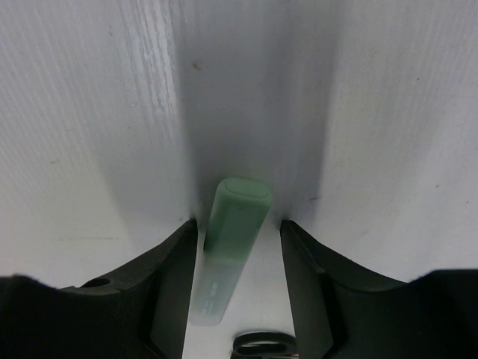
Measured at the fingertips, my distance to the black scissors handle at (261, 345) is 12.8 centimetres.
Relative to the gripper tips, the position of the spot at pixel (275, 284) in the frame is lower.
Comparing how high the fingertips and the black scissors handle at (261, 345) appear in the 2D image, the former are higher.
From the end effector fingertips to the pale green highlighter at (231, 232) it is 2.0 centimetres.
